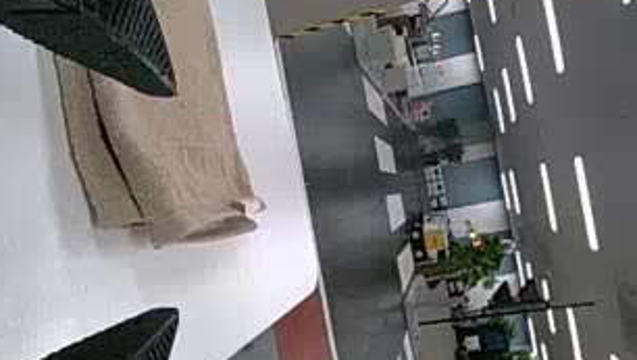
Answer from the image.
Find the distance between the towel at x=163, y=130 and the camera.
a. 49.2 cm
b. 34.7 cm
b
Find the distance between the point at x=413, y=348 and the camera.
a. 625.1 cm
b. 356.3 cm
a
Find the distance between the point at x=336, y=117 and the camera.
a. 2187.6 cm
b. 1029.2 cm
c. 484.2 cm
c
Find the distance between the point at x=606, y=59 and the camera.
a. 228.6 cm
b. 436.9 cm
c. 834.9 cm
b
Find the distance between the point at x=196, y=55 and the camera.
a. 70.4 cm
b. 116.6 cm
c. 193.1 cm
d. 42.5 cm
d
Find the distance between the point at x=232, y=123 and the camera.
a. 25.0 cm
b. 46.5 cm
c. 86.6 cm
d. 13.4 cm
b
